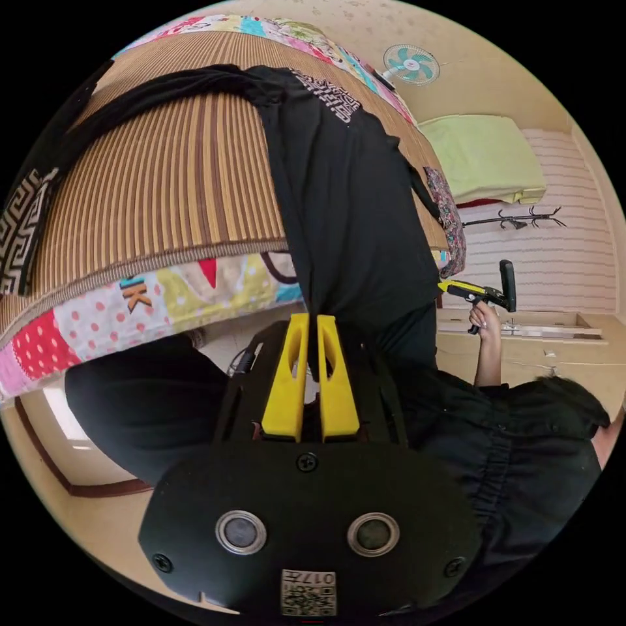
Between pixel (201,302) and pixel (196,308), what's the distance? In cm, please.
1.0
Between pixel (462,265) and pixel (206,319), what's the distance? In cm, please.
120.9
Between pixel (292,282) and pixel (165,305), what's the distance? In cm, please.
16.1
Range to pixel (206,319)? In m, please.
0.202
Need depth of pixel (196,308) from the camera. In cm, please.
18.3
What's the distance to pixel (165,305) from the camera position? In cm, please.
15.7
